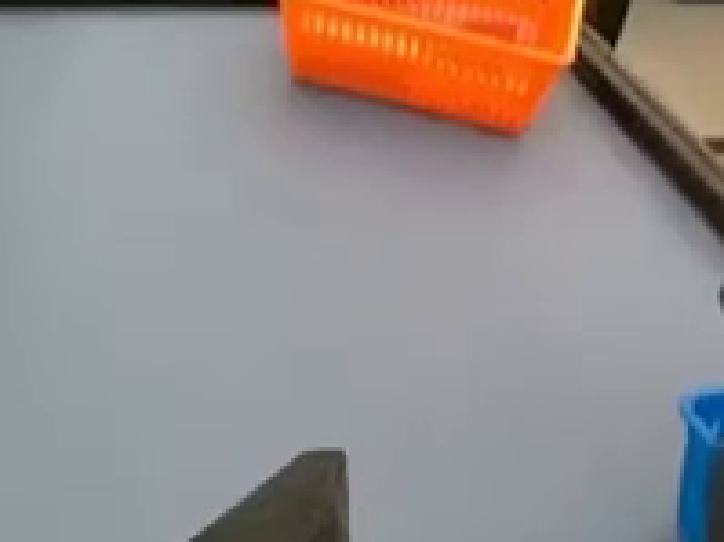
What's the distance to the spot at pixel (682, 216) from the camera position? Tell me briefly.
Estimated at 0.571 metres.

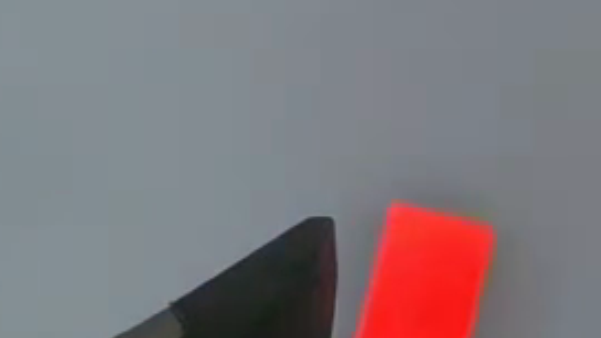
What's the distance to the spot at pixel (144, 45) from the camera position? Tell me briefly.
Estimated at 0.241 metres.

